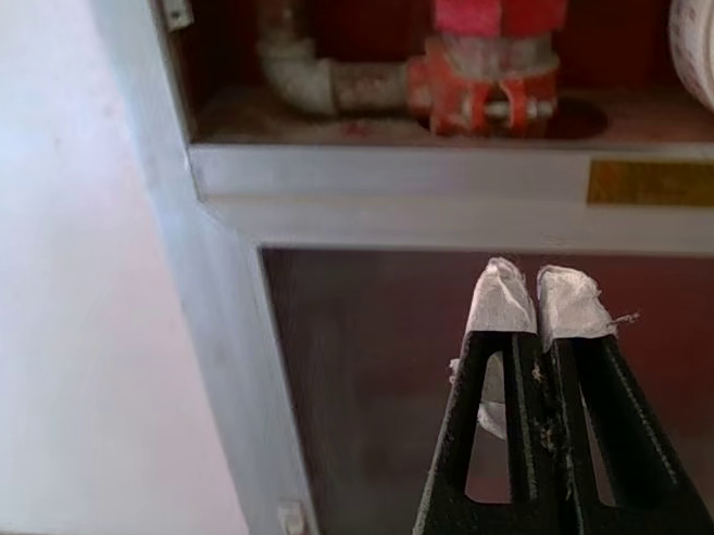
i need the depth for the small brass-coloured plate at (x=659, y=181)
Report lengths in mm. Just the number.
440
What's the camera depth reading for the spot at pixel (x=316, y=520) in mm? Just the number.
696
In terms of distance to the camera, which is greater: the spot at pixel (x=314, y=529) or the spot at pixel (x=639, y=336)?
spot at pixel (x=314, y=529)
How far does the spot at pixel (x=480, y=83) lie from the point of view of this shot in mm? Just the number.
482
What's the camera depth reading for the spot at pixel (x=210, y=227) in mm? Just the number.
532
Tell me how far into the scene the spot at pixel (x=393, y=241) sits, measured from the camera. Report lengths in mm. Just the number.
503
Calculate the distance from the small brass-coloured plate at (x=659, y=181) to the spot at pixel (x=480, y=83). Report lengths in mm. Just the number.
138
